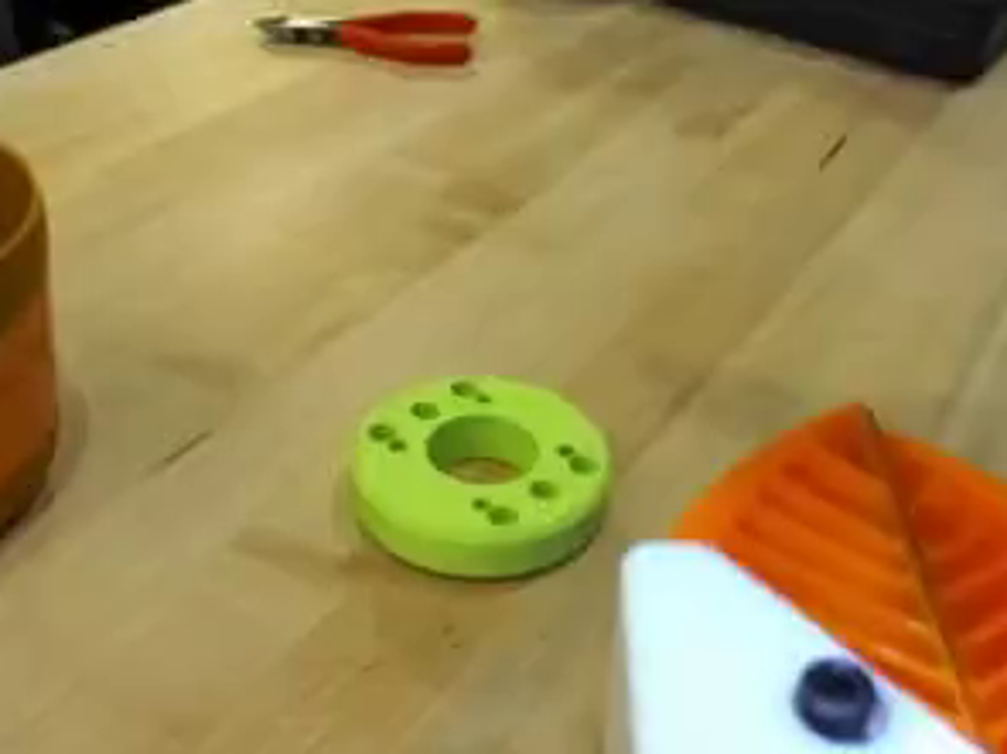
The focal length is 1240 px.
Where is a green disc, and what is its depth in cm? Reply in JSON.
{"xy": [479, 452], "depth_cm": 44.0}
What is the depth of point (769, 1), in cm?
81.6
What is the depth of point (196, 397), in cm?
46.6
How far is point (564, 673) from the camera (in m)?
0.371
